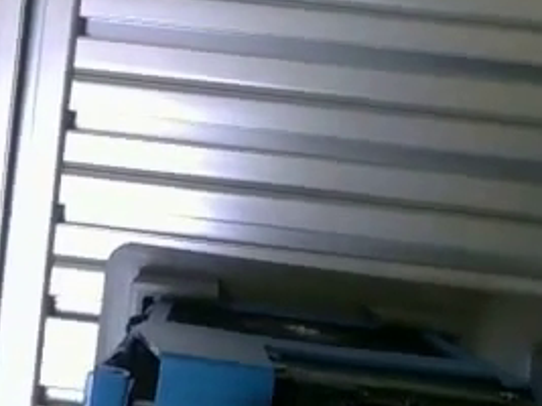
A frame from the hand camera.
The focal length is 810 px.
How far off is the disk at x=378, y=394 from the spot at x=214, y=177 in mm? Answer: 165 mm
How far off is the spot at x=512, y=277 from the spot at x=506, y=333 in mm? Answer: 24 mm
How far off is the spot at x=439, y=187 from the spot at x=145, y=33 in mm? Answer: 140 mm
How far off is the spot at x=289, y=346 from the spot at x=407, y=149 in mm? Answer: 147 mm
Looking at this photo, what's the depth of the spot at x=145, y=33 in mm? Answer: 339 mm
